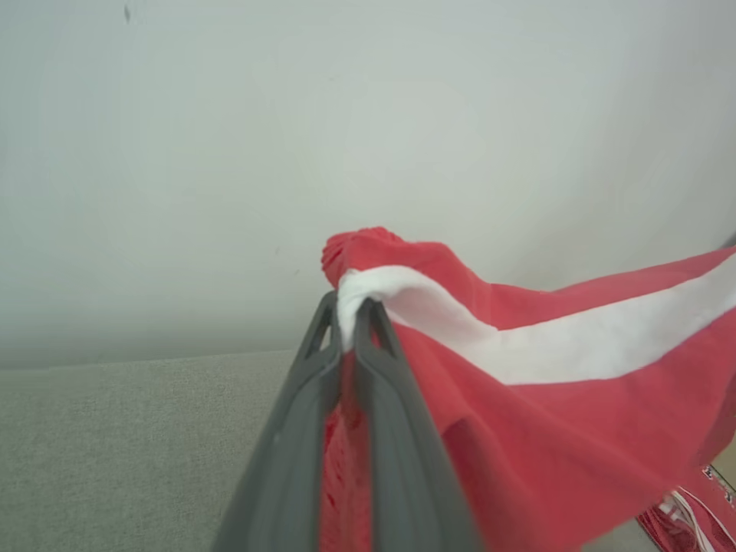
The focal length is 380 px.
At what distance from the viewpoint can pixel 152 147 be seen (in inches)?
12.90

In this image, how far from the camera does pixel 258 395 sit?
349 mm

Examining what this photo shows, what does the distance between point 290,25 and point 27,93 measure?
218 millimetres

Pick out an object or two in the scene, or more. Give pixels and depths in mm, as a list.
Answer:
- white wall (83, 154): 305 mm

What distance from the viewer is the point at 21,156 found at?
0.930 ft

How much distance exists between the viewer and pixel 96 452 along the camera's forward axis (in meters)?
0.248

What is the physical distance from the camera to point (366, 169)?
0.444 metres

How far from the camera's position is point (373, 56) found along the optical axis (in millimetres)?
371

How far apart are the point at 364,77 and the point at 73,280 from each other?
0.362 m

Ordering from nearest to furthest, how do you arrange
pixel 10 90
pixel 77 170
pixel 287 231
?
pixel 10 90, pixel 77 170, pixel 287 231

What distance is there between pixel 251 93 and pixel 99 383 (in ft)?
0.959

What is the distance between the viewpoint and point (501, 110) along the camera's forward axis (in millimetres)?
465

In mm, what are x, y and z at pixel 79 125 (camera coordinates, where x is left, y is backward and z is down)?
(239, -292, -126)

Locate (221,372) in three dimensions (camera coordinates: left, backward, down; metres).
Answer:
(0.145, -0.357, 0.095)

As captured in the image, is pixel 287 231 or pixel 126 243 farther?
pixel 287 231

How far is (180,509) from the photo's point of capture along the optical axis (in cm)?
23.7

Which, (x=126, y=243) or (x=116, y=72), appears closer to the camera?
(x=116, y=72)

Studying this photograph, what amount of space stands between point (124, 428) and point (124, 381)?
51mm
